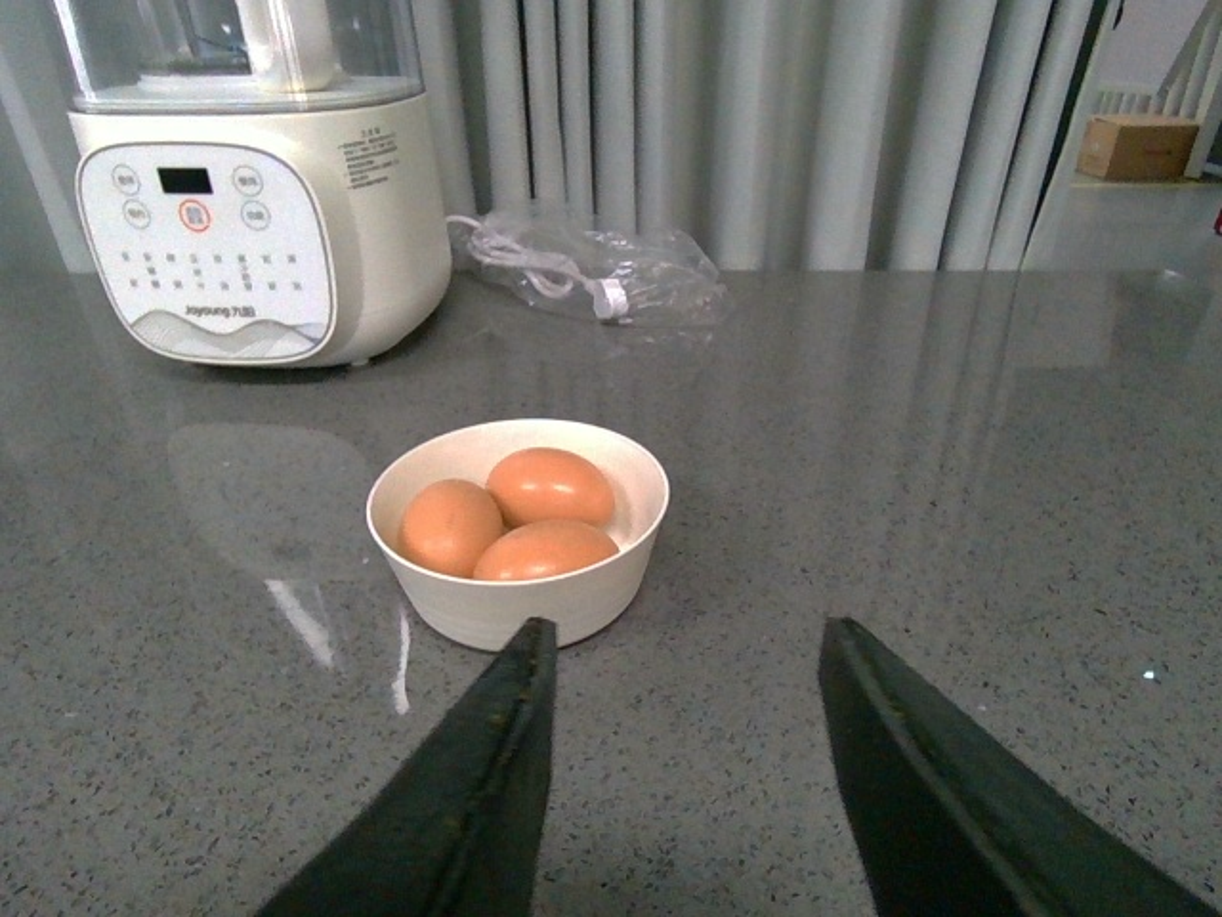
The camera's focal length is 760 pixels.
**distance from camera to the bowl?
[1] 15 centimetres
[2] 26 centimetres
[3] 8 centimetres
[4] 47 centimetres**
[2]

**Longest visible extent of the egg at pixel (558, 545)?
[1] 3 centimetres
[2] 5 centimetres**
[2]

**Compare the depth of the egg at pixel (558, 545) and the white blender; which is closer to the camera?
[1] the white blender
[2] the egg**
[2]

**Between the egg at pixel (558, 545) and the white blender at pixel (260, 190), what's the distance?
[1] 53 centimetres
[2] 94 centimetres
[3] 17 centimetres
[4] 30 centimetres**
[4]

